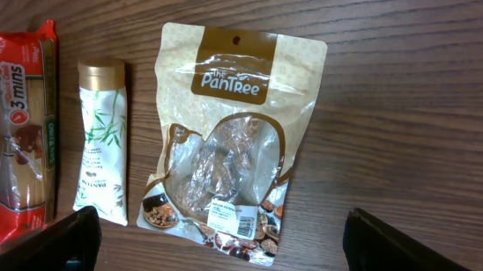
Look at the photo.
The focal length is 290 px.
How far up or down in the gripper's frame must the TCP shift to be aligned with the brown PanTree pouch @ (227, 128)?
down: 5.0 cm

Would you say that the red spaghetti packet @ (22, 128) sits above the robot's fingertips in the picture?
yep

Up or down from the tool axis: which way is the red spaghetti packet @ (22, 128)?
down

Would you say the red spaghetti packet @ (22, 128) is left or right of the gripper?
left

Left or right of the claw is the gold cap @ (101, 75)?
left

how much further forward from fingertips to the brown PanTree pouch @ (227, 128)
around 17.1 cm

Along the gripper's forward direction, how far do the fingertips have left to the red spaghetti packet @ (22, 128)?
around 24.0 cm

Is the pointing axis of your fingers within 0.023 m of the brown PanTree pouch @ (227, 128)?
nope

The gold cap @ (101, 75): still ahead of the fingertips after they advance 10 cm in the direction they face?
yep

